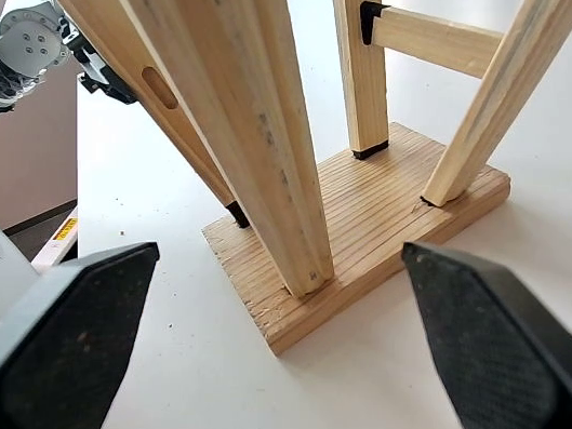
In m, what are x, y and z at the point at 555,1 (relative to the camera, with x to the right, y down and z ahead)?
(0.124, -0.098, 0.152)

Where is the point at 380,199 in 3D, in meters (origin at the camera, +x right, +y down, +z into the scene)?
(0.081, -0.013, 0.282)

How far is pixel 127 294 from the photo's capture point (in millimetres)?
83

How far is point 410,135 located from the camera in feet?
1.087

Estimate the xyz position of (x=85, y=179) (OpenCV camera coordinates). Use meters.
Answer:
(-0.276, -0.047, 0.463)

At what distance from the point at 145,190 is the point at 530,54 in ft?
1.278

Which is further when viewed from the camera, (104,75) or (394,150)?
(394,150)

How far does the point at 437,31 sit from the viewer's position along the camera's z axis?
216 mm

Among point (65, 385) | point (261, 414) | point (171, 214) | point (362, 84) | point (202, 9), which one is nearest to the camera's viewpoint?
point (65, 385)

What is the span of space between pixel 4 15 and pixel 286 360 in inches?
14.97

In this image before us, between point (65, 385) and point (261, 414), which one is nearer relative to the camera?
point (65, 385)

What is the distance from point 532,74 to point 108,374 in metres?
0.236

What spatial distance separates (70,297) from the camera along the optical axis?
0.064 m

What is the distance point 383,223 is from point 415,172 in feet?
0.218

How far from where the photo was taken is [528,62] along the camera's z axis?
0.573ft

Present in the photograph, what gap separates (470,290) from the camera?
0.220 feet

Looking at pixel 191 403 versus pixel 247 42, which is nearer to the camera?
pixel 247 42

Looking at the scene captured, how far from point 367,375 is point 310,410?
4.1 cm

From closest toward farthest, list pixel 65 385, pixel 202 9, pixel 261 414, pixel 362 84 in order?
pixel 65 385 → pixel 202 9 → pixel 261 414 → pixel 362 84

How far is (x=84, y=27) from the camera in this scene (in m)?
0.214

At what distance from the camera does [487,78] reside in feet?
0.621

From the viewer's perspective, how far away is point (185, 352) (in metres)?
0.246

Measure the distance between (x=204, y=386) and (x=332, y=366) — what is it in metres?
0.090
